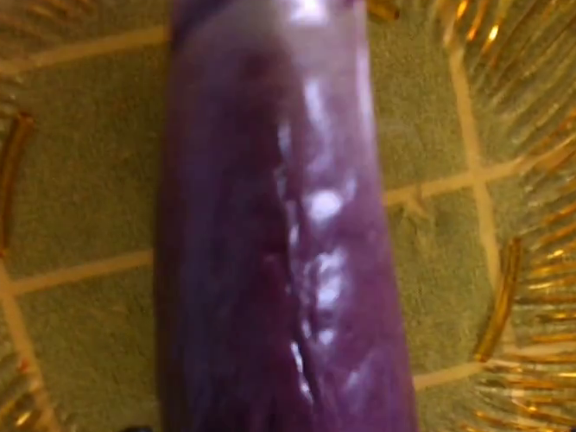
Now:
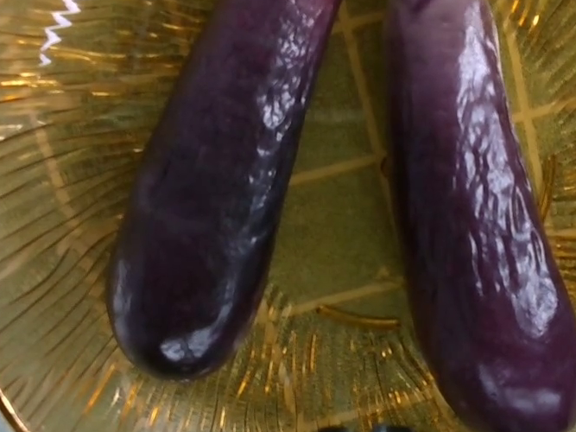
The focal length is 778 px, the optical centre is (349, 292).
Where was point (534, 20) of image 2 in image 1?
[492, 32]
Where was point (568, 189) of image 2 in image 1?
[538, 288]
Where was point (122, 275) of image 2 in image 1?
out of view
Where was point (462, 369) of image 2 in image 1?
out of view
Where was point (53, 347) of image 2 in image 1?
out of view
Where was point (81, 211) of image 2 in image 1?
out of view
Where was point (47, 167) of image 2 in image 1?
out of view
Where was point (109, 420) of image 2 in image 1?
out of view
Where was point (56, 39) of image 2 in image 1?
out of view
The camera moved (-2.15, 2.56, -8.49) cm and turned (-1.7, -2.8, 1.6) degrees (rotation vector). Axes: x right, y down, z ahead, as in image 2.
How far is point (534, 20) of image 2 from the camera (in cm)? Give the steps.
Same point in image 1: (492, 32)
Lens distortion: small
Without the rotation = (492, 32) rotated by (1.7, 2.8, -1.6) degrees = (526, -1)
Disparity in y = -1 - 20 = -21 px
Pixels from centre = -1 - 292 = -293 px
Depth = (focal length · move down - pixels from centre · move ahead) / disparity = (778 · 2.56 - (-293) · (-8.49)) / (-21) = (1991.68 - 2487.57) / (-21) = -495.89 / (-21) = 23.6 cm
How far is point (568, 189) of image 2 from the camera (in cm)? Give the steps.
Same point in image 1: (538, 288)
Lens distortion: small
Without the rotation = (538, 288) rotated by (1.7, 2.8, -1.6) degrees = (578, 259)
Disparity in y = 259 - 189 = 70 px
Pixels from centre = 259 - 292 = -33 px
Depth = (focal length · move down - pixels from centre · move ahead) / disparity = (778 · 2.56 - (-33) · (-8.49)) / 70 = (1991.68 - 280.17) / 70 = 1711.51 / 70 = 24.5 cm
